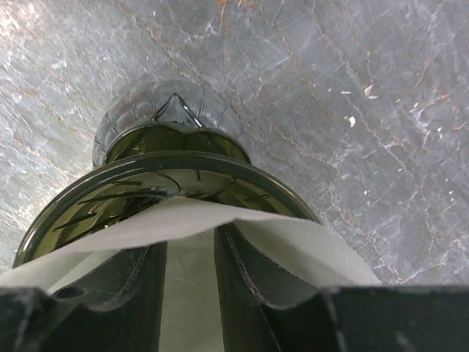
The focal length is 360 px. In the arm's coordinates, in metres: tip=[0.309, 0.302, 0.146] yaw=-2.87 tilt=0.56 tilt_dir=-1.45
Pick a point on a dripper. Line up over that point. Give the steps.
Dripper: pixel (118, 187)
Where the gripper would land: (175, 145)
Offset right in the picture ≈ -0.023 m
Offset up in the picture ≈ 0.029 m, ignoring height (the point only appears below the landing spot because of the viewpoint)
Picture right, in the arm's axes = (cos(yaw), sin(yaw)) = (cos(-2.87), sin(-2.87)) = (-0.963, -0.268)
Picture up, in the arm's axes = (-sin(yaw), cos(yaw)) = (0.268, -0.963)
Move = offset right · picture right + offset up · picture up = -0.023 · (-0.963, -0.268) + 0.029 · (0.268, -0.963) = (0.030, -0.022) m
Goal = tip + move = (0.309, 0.302) + (0.030, -0.022) = (0.339, 0.280) m
Distance to move = √(0.030² + (-0.022)²) = 0.037 m
Already lined up (within 0.02 m)? 0.037 ≥ 0.02, so no
